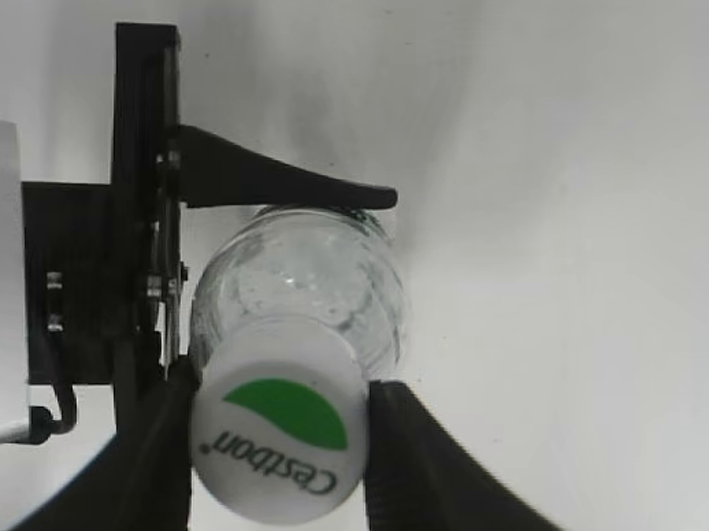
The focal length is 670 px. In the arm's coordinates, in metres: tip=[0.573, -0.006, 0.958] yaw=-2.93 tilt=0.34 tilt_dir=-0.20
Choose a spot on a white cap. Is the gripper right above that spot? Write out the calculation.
White cap: pixel (279, 407)
Going straight down, the gripper lands at: (281, 431)
Offset right in the picture ≈ 0.000 m
Offset up in the picture ≈ 0.007 m
Picture right, in the arm's axes = (cos(yaw), sin(yaw)) = (cos(-2.93), sin(-2.93)) = (-0.978, -0.210)
Picture up, in the arm's axes = (-sin(yaw), cos(yaw)) = (0.210, -0.978)
Move = offset right · picture right + offset up · picture up = 0.000 · (-0.978, -0.210) + 0.007 · (0.210, -0.978) = (0.001, -0.007) m
Goal = tip + move = (0.573, -0.006) + (0.001, -0.007) = (0.574, -0.013) m
Length of the move = √(0.001² + (-0.007)²) = 0.007 m
Lined up (within 0.02 m)? 0.007 < 0.02, so yes
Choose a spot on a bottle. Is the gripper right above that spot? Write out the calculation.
Bottle: pixel (279, 331)
Going straight down, the gripper lands at: (281, 431)
Offset right in the picture ≈ -0.002 m
Offset up in the picture ≈ 0.017 m
Picture right, in the arm's axes = (cos(yaw), sin(yaw)) = (cos(-2.93), sin(-2.93)) = (-0.978, -0.210)
Picture up, in the arm's axes = (-sin(yaw), cos(yaw)) = (0.210, -0.978)
Move = offset right · picture right + offset up · picture up = -0.002 · (-0.978, -0.210) + 0.017 · (0.210, -0.978) = (0.006, -0.016) m
Goal = tip + move = (0.573, -0.006) + (0.006, -0.016) = (0.579, -0.022) m
Length of the move = √(0.006² + (-0.016)²) = 0.017 m
Lined up (within 0.02 m)? 0.017 < 0.02, so yes
